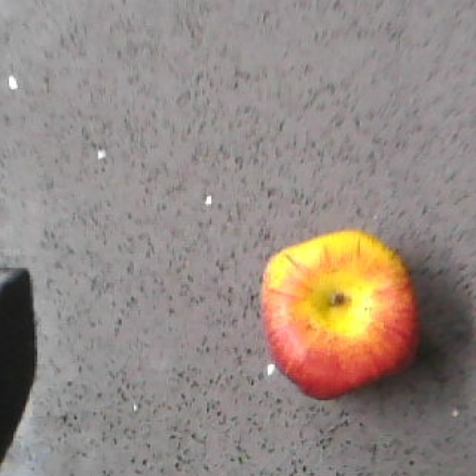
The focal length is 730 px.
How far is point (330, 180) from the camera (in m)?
0.38
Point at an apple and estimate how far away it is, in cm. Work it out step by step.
Pixel: (341, 310)
Edge pixels: (267, 335), (413, 290)
Span in the image = √((413 - 267)² + (335 - 290)²) = 153 px
Physical span ≈ 6.0 cm
Depth = focal length · physical span / span in the image = 730 · 6.0 / 153 = 28.6 cm
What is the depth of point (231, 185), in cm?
37.5
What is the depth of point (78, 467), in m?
0.33
